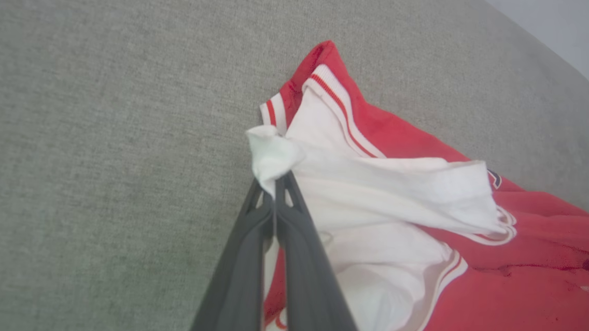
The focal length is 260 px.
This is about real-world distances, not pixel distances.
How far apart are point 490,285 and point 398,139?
146mm

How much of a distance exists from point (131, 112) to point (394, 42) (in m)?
0.218

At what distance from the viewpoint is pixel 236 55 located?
0.164m

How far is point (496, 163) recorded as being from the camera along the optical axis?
0.245 m

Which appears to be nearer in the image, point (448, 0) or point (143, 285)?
point (143, 285)

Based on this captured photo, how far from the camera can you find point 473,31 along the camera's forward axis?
291 millimetres

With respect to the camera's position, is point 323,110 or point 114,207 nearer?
point 114,207

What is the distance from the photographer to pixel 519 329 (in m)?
0.221

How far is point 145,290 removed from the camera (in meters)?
0.126

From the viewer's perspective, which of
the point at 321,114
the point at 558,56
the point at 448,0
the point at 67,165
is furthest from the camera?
the point at 558,56

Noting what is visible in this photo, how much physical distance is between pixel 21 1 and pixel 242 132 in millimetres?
144

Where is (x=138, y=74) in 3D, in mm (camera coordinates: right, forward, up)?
(-89, 139, 52)

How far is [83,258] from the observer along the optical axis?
0.117m

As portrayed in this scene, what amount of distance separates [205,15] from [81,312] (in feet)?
0.592

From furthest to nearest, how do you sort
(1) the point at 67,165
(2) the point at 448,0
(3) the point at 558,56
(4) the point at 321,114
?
(3) the point at 558,56 → (2) the point at 448,0 → (4) the point at 321,114 → (1) the point at 67,165

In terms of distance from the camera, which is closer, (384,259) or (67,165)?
(67,165)

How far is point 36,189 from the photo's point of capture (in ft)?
0.370

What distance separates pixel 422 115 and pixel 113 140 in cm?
22.4

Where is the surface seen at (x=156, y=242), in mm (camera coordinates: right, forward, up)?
(-71, 129, -39)

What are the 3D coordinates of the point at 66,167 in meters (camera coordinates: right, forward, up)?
(-0.112, 0.119, -0.001)

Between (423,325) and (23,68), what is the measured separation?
27.0cm

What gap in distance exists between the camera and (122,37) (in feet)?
0.457

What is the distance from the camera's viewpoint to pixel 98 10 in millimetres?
138
